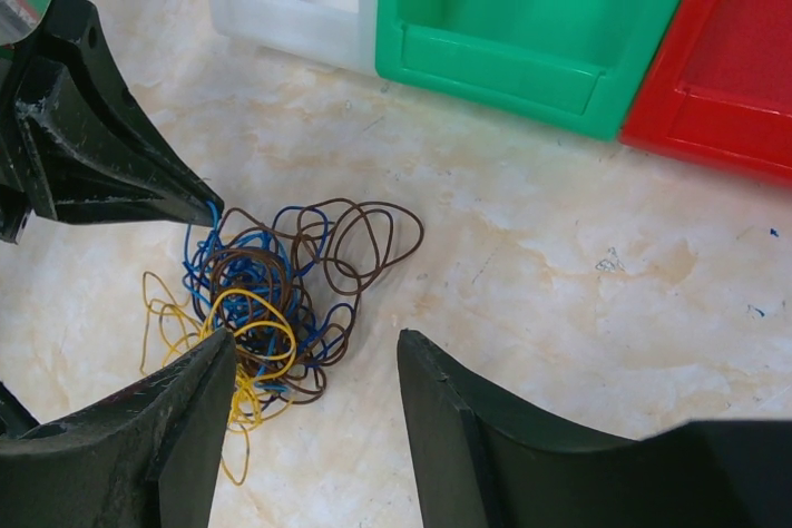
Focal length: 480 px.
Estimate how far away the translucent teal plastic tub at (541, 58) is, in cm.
21.4
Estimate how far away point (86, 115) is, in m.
0.180
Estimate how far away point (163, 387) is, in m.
0.095
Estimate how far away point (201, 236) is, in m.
0.317
